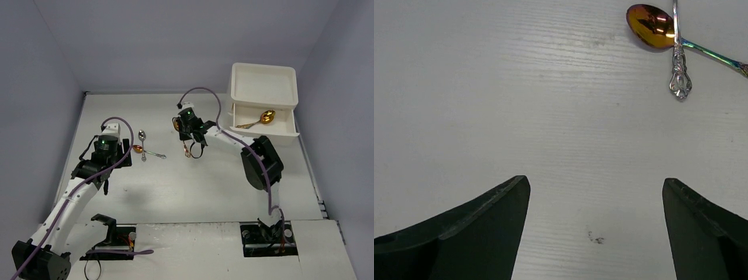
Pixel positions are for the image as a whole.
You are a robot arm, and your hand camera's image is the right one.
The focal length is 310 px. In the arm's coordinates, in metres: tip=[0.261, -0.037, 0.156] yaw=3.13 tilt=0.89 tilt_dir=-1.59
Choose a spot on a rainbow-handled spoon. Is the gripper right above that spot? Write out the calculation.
Rainbow-handled spoon: pixel (652, 25)
Where the gripper would land: (599, 167)
Offset right in the picture ≈ 0.046 m
Offset up in the picture ≈ 0.125 m
Picture right, in the arm's axes = (cos(yaw), sin(yaw)) = (cos(3.13), sin(3.13)) = (-1.000, 0.012)
Picture up, in the arm's axes = (-sin(yaw), cos(yaw)) = (-0.012, -1.000)
Move = offset right × picture right + offset up × picture up = 0.046 × (-1.000, 0.012) + 0.125 × (-0.012, -1.000) = (-0.048, -0.124) m
New position = tip + move = (0.261, -0.037) + (-0.048, -0.124) = (0.213, -0.161) m
Distance to move = √((-0.048)² + (-0.124)²) = 0.133 m
Lined up (within 0.02 m)? 0.133 ≥ 0.02, so no
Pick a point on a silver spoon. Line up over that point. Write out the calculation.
Silver spoon: pixel (676, 23)
Where the gripper would land: (599, 167)
Offset right in the picture ≈ 0.069 m
Offset up in the picture ≈ 0.132 m
Picture right, in the arm's axes = (cos(yaw), sin(yaw)) = (cos(3.13), sin(3.13)) = (-1.000, 0.012)
Picture up, in the arm's axes = (-sin(yaw), cos(yaw)) = (-0.012, -1.000)
Move = offset right × picture right + offset up × picture up = 0.069 × (-1.000, 0.012) + 0.132 × (-0.012, -1.000) = (-0.071, -0.131) m
New position = tip + move = (0.261, -0.037) + (-0.071, -0.131) = (0.190, -0.168) m
Distance to move = √((-0.071)² + (-0.131)²) = 0.149 m
Lined up already (within 0.02 m)? 0.149 ≥ 0.02, so no
